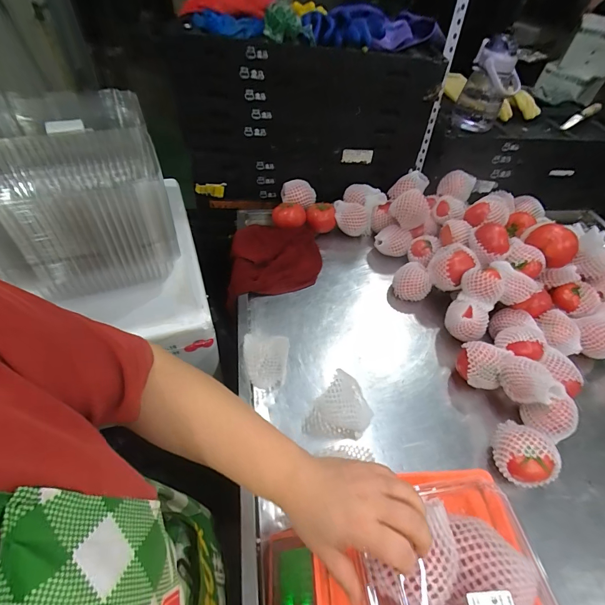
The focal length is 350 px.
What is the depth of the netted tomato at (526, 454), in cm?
55.2
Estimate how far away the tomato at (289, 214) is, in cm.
89.8
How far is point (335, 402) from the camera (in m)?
0.55
